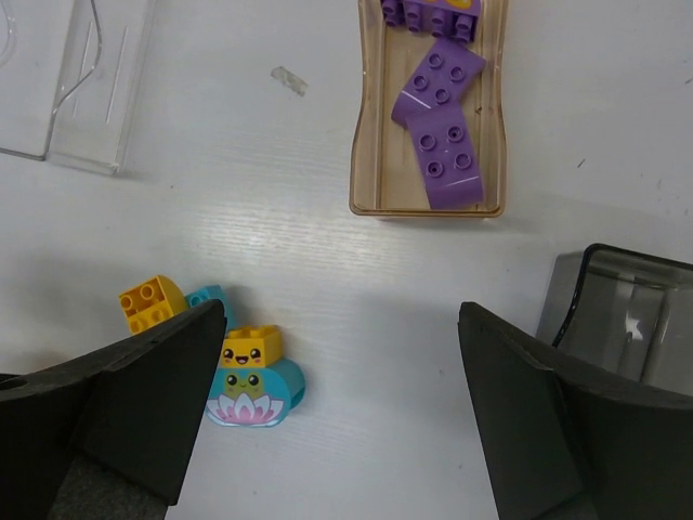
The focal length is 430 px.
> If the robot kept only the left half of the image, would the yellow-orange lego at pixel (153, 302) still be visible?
Yes.
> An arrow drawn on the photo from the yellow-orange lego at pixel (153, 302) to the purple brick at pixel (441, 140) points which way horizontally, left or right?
Right.
